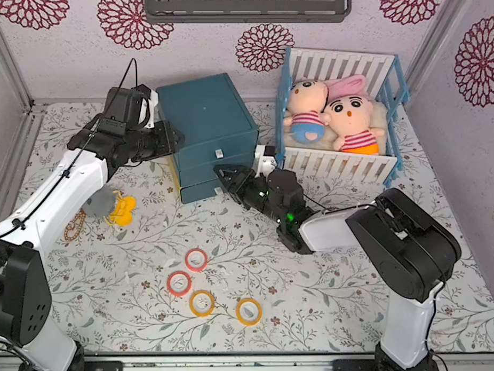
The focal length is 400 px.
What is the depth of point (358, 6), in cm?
105.3
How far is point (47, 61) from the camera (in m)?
1.162
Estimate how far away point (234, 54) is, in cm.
117.0
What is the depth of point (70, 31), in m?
1.095
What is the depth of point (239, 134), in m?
0.885
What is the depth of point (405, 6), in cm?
105.6
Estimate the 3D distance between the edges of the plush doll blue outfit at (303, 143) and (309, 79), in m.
0.173
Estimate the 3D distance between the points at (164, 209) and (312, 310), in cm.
40.9
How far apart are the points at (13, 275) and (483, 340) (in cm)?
90.7
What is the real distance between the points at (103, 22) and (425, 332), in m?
0.977
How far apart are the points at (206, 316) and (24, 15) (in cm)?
87.5
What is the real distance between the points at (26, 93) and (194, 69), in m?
0.532
